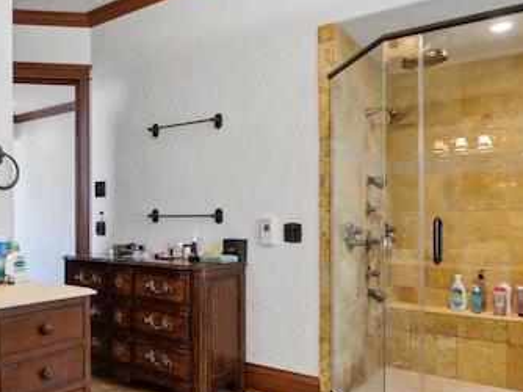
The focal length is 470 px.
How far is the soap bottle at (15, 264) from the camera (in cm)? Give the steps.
Opposite edges: (14, 241), (16, 281)
Real size ≈ 18.0 cm
Apparent size = √((16 - 14)² + (281 - 241)²) = 40 px
Depth = focal length × real size / apparent size = 470 × 18.0 / 40 = 211.5 cm
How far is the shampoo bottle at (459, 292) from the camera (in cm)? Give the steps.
Opposite edges: (458, 273), (458, 310)
Real size ≈ 25.8 cm
Apparent size = 310 - 273 = 37 px
Depth = focal length × real size / apparent size = 470 × 25.8 / 37 = 327.7 cm
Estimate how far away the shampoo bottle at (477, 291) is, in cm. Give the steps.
Opposite edges: (479, 269), (479, 313)
Real size ≈ 30.3 cm
Apparent size = 313 - 269 = 44 px
Depth = focal length × real size / apparent size = 470 × 30.3 / 44 = 323.7 cm
